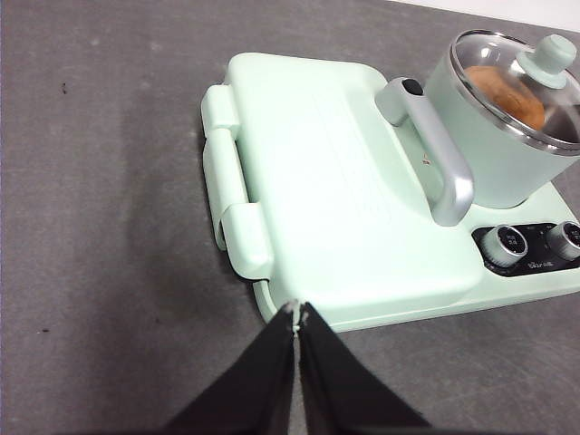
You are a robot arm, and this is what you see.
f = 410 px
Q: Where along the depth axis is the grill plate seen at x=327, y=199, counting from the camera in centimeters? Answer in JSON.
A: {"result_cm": 30.5}
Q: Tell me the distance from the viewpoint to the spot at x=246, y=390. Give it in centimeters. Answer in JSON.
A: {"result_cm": 7.7}
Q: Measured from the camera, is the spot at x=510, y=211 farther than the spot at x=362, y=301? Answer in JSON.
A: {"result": true}
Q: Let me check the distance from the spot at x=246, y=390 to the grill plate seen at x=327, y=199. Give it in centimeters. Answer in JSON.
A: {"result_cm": 23.5}
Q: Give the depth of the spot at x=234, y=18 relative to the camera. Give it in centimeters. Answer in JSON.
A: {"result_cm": 56.5}
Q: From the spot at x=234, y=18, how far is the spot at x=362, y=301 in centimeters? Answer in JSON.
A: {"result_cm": 45.9}
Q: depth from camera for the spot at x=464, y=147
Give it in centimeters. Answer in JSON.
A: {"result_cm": 36.7}
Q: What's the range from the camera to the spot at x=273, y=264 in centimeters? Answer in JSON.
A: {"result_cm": 27.4}
